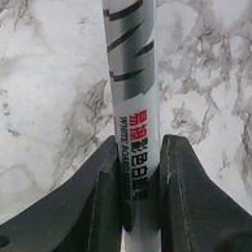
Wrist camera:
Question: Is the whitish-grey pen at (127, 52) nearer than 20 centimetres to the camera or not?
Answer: yes

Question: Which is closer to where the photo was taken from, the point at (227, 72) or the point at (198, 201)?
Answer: the point at (198, 201)

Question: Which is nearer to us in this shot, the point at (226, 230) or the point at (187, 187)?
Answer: the point at (226, 230)

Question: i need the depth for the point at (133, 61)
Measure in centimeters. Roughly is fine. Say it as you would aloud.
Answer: ten centimetres

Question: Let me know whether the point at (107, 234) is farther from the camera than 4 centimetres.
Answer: yes

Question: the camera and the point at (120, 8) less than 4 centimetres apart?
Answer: no

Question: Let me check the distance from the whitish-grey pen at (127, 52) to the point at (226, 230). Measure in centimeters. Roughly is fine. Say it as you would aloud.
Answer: four centimetres

